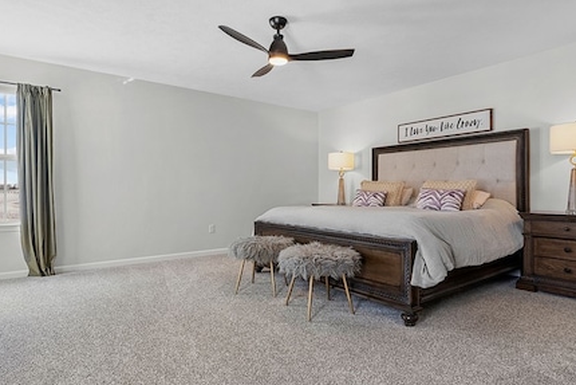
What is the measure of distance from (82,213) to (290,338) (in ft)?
10.8

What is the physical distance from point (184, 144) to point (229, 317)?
3060 mm

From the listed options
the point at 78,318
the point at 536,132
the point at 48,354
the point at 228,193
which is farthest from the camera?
the point at 228,193

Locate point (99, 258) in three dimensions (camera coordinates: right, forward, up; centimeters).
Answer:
(-237, 435, -83)

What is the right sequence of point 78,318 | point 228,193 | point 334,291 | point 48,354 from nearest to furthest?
point 48,354, point 78,318, point 334,291, point 228,193

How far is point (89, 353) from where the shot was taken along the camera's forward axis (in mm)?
2050

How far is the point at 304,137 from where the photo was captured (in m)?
6.38

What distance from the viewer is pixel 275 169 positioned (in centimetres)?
597

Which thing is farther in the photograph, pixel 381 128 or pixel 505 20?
pixel 381 128

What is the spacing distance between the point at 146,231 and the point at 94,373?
9.98ft

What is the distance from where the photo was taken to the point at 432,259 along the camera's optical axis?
8.08 ft

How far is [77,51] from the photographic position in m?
3.72

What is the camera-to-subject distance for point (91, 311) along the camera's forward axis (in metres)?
2.76

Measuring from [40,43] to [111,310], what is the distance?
2771mm

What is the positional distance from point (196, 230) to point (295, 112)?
2726 millimetres

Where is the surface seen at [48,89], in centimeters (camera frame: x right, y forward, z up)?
(-274, 399, 117)

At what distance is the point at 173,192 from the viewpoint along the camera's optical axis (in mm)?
4911

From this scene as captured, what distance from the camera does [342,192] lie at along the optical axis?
5.81 m

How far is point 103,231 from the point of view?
438 cm

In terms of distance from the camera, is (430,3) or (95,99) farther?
(95,99)

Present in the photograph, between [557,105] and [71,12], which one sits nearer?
[71,12]

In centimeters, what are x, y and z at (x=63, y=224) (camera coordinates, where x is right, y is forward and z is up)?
(-268, 413, -39)

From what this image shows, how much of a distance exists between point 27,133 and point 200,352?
11.0 feet
